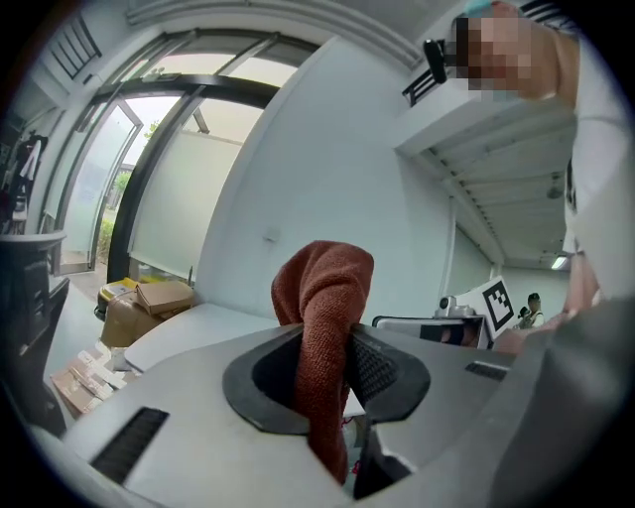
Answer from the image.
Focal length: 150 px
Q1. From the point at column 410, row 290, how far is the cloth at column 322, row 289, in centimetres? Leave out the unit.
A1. 149.0

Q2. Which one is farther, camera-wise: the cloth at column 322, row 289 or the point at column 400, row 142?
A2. point at column 400, row 142

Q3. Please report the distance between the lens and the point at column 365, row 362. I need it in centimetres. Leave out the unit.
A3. 6.7

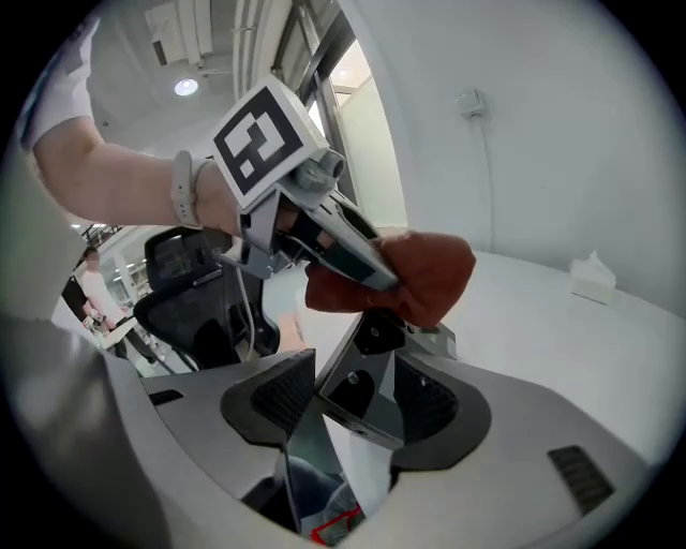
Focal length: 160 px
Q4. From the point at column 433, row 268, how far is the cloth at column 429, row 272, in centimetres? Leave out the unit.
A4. 0.5

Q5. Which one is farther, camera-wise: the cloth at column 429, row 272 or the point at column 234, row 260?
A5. point at column 234, row 260

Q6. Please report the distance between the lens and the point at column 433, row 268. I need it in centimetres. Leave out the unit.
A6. 12.5

